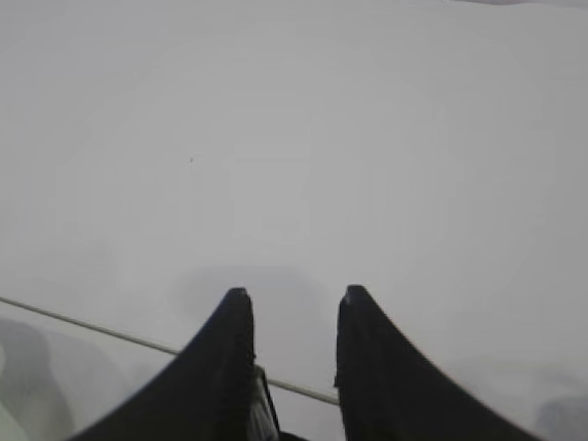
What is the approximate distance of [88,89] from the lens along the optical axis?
1.718 ft

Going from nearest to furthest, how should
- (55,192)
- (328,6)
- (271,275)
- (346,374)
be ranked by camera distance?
(346,374) < (271,275) < (55,192) < (328,6)

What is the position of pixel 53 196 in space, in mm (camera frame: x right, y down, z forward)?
(-196, -20, 416)

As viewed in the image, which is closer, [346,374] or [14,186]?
[346,374]

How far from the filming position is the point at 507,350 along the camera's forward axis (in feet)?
1.030

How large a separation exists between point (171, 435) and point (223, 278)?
29.3cm

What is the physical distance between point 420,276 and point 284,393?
123mm

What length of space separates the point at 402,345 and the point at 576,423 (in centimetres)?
25.3

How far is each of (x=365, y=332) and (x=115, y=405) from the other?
25.1 cm

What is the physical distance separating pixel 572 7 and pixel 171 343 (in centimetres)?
62.4

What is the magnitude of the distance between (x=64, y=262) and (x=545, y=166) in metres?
0.389

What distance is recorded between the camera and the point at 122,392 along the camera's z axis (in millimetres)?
304

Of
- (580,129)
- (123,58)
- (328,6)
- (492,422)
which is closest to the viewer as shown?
(492,422)

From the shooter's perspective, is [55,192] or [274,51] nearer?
[55,192]

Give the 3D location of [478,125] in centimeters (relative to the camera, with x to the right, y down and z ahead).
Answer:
(17.2, -8.8, 46.5)

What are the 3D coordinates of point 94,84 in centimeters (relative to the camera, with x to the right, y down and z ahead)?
(-21.0, -14.4, 53.0)

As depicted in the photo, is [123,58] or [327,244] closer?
[327,244]

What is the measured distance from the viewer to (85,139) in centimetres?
46.6

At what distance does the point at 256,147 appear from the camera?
17.81 inches

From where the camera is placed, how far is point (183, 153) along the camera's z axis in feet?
1.474

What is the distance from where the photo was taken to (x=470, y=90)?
505 mm

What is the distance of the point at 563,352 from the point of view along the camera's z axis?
1.024ft

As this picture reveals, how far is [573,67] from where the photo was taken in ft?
1.736
